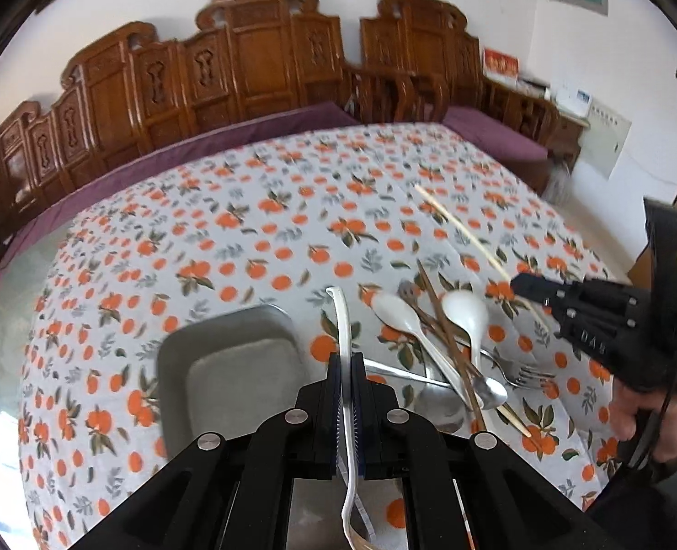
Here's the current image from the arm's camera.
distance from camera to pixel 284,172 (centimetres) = 48
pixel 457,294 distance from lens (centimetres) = 28
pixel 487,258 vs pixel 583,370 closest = pixel 583,370
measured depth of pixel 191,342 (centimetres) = 22
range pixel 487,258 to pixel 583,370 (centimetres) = 19
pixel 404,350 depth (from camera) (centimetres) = 25
